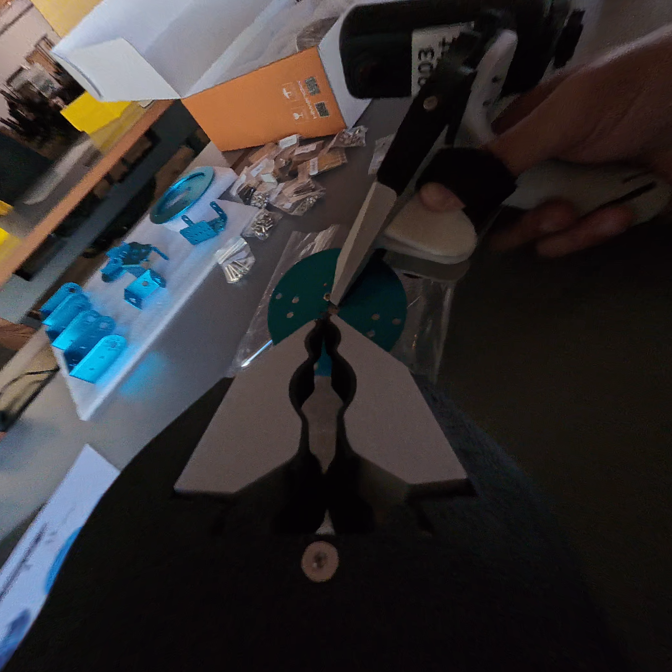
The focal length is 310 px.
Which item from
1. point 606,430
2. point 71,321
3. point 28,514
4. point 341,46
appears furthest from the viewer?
point 71,321

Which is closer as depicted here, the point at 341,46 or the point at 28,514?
the point at 341,46

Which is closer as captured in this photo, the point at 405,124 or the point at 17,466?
the point at 405,124

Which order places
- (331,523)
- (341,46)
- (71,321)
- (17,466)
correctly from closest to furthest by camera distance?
1. (331,523)
2. (341,46)
3. (17,466)
4. (71,321)

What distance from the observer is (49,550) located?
0.250 metres

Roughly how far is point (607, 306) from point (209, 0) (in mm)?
935

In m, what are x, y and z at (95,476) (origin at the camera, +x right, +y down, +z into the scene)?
(-0.222, 0.130, 0.272)

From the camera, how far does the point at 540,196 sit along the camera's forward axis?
16.3 centimetres

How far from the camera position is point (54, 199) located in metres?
0.968

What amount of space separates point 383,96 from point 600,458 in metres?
0.249

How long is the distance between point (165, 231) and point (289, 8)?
0.420m

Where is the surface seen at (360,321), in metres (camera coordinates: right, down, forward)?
(0.013, -0.007, 0.171)

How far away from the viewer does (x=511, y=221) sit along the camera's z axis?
19.0 centimetres

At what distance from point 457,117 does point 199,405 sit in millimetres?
173

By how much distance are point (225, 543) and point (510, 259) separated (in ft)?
0.730

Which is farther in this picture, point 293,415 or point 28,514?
point 28,514

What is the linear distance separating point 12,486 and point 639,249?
58.2 centimetres

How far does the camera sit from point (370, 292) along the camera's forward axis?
176 millimetres

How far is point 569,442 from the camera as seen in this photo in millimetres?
146

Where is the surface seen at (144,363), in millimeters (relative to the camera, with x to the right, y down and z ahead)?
(-209, 31, 327)

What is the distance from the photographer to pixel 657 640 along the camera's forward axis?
0.108 meters

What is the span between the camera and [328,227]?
30.3cm

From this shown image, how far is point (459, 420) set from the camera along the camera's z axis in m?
0.081
